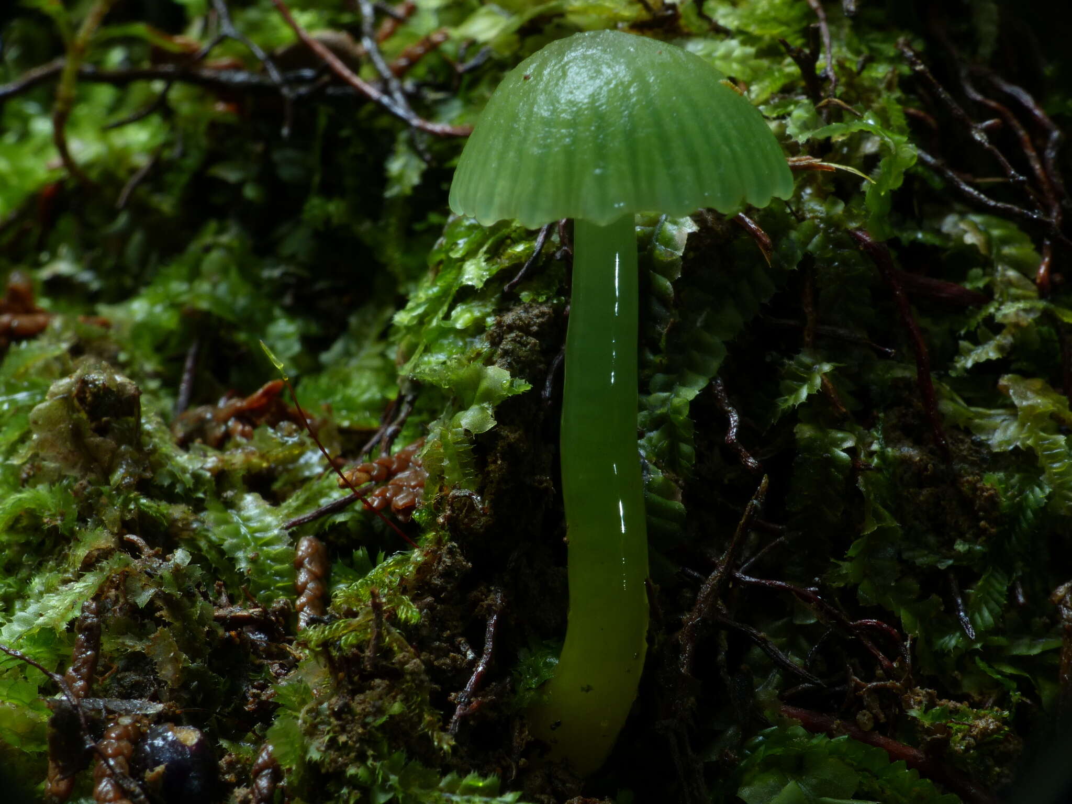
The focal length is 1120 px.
If I set the green mushroom beside the thin brown twig near (911, 330), which one is bigger? Reply in plain English. Answer: The green mushroom is bigger in reality.
Next: overall length of the mushroom stem near (598, 506). Roughly is fine. Reply in plain English. Answer: Somewhere around 0.03 meters.
Distance of the bell-shaped cap near (614, 137) from the lens? Roughly is fine. Reply in plain English. Answer: It's 0.06 meters away.
What gripper opening do I need for the green mushroom? Roughly is fine. Reply in plain English. Answer: Approximately 0.02 meters.
